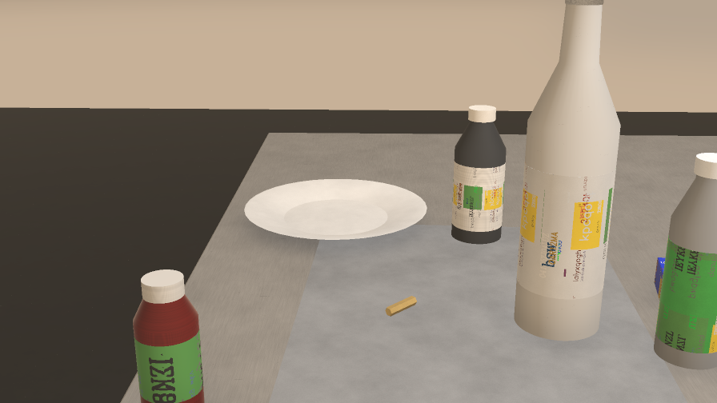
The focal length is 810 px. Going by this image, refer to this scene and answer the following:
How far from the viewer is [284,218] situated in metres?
0.990

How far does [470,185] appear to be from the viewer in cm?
90.3

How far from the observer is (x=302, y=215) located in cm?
100.1

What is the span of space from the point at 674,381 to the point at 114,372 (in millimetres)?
1837

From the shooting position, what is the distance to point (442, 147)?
1.316 meters

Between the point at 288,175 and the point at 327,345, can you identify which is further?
the point at 288,175

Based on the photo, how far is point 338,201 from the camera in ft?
3.451

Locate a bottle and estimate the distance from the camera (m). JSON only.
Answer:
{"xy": [167, 341], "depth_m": 0.575}

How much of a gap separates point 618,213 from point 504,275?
0.259 m

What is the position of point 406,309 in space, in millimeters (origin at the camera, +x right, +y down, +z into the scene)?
(45, 102, 768)

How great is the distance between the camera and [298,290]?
2.650 ft

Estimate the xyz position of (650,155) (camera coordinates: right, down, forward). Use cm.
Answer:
(45.6, -7.2, 127.1)

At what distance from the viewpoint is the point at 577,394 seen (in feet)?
2.067

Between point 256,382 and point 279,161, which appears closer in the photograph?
point 256,382

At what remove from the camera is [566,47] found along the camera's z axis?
657 millimetres

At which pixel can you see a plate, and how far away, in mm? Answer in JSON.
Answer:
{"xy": [335, 209], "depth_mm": 1023}

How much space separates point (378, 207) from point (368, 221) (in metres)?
0.053

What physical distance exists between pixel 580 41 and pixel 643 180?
0.559 metres

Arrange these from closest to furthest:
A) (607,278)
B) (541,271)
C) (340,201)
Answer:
(541,271) → (607,278) → (340,201)
